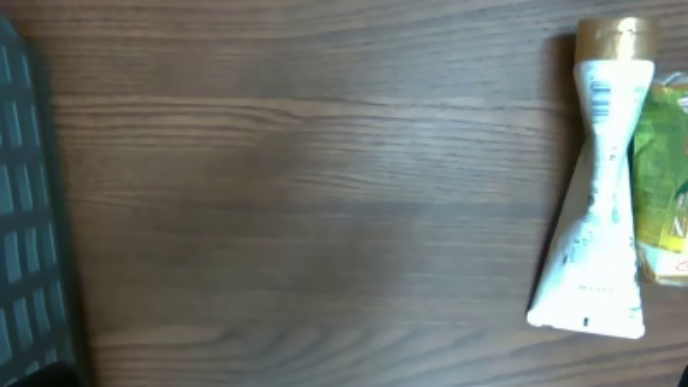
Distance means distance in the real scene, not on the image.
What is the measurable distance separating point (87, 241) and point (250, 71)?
6.64 inches

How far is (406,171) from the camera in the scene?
395 mm

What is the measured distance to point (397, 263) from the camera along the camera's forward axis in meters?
0.40

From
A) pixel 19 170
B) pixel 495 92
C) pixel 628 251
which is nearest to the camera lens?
pixel 19 170

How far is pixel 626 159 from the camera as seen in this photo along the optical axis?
346 millimetres

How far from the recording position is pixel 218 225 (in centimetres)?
40.3

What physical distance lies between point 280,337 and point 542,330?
190 millimetres

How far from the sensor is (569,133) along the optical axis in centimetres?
38.9

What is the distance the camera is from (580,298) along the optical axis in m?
0.37

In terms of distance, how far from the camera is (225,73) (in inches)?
15.58

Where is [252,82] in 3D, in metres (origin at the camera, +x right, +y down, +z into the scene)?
(-0.063, -0.078, 0.395)

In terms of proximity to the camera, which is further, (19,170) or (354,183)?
(354,183)

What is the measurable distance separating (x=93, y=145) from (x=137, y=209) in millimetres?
54

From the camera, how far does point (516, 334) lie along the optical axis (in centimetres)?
40.0

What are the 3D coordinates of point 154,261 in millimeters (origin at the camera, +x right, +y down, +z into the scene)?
(-135, 49, 407)

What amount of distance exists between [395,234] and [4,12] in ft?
1.03

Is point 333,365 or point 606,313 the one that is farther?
point 333,365

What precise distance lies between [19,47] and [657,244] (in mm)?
421

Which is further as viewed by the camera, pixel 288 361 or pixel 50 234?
pixel 288 361

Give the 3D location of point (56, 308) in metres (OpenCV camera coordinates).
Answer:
(-0.177, 0.071, 0.352)

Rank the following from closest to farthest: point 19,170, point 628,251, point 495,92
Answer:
point 19,170 < point 628,251 < point 495,92

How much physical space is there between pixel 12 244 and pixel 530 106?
1.090ft

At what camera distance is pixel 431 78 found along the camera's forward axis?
0.39 metres
